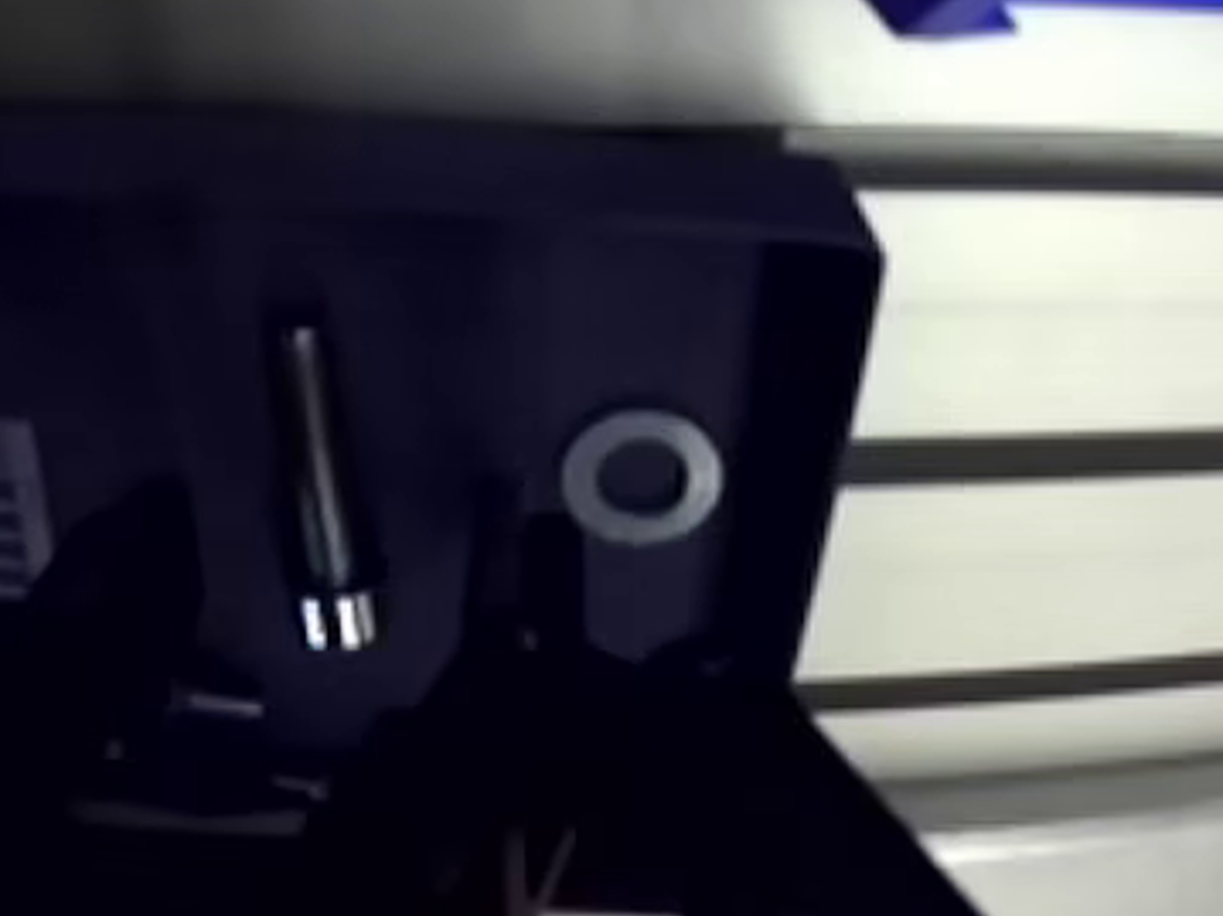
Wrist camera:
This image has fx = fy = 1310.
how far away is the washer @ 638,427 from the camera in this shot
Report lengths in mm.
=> The washer @ 638,427 sits about 185 mm away.
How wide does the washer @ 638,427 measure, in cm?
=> Somewhere near 2 cm.
